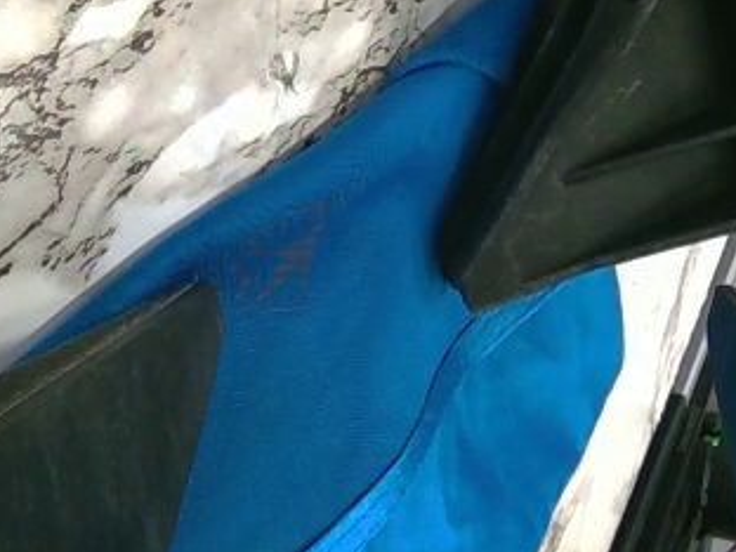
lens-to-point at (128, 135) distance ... 6 inches.
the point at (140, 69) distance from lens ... 6 inches.
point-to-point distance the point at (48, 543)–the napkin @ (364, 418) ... 4 inches.
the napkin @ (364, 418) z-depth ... 8 inches.
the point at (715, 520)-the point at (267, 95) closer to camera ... The point at (267, 95).
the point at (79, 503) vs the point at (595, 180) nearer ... The point at (79, 503).
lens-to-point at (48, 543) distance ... 4 inches.
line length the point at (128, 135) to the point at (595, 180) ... 4 inches.
